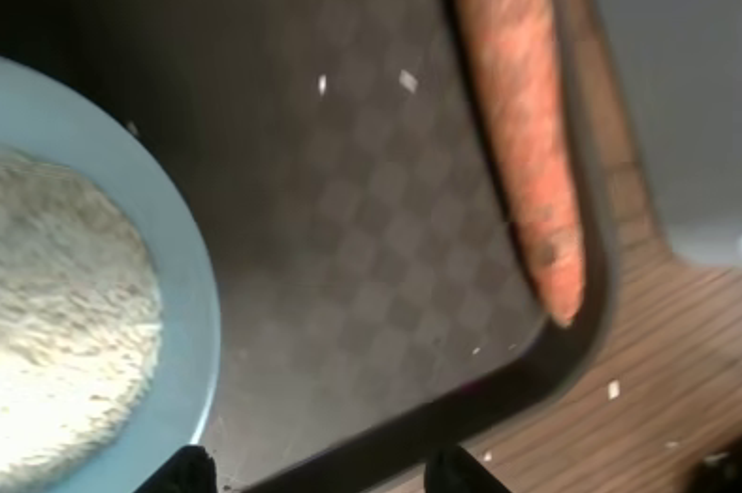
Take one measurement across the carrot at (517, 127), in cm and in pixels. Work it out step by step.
Real size ≈ 2.3 cm
Edge pixels: (488, 132), (563, 121)
Apparent size = sqrt((563 - 488)^2 + (132 - 121)^2) = 76 px
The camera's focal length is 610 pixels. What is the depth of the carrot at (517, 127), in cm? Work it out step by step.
Depth = focal length * real size / apparent size = 610 * 2.3 / 76 = 18.5 cm
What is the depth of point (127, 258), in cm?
17.1
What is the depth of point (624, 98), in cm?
22.7
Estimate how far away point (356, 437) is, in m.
0.20
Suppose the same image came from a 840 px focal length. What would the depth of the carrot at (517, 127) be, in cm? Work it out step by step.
Depth = focal length * real size / apparent size = 840 * 2.3 / 76 = 25.4 cm
